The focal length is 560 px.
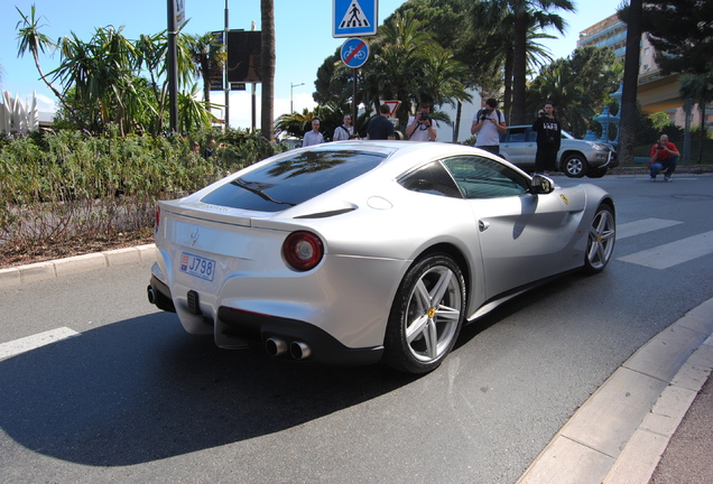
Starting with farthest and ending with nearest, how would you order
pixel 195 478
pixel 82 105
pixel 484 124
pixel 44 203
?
pixel 82 105, pixel 484 124, pixel 44 203, pixel 195 478

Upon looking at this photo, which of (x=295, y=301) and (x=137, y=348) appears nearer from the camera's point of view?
(x=295, y=301)

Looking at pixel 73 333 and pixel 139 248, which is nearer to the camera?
pixel 73 333

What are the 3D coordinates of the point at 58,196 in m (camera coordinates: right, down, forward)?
(-3.34, -0.51, 6.25)

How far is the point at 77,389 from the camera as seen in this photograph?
10.3ft

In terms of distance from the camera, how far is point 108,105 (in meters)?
12.0

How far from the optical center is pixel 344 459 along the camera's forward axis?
2512 millimetres

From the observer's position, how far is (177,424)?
2.78 metres

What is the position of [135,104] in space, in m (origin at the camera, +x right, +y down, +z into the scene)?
(-4.89, -3.03, 12.30)

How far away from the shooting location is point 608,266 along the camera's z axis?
5.88m

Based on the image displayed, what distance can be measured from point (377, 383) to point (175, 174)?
16.9ft

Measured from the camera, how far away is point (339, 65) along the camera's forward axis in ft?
109

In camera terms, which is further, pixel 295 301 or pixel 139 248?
pixel 139 248

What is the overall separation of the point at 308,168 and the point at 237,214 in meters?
0.84

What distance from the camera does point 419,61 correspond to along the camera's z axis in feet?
102

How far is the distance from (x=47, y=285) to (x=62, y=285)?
14 cm

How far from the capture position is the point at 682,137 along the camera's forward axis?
30.5 meters

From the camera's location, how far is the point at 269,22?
12.9 metres

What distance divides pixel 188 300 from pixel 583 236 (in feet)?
11.6

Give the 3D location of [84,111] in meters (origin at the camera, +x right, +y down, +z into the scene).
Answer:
(-5.96, -2.86, 12.20)

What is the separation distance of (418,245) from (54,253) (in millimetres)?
4658

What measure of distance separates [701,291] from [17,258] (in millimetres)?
6731

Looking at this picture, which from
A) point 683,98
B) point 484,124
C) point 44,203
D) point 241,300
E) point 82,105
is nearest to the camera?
point 241,300
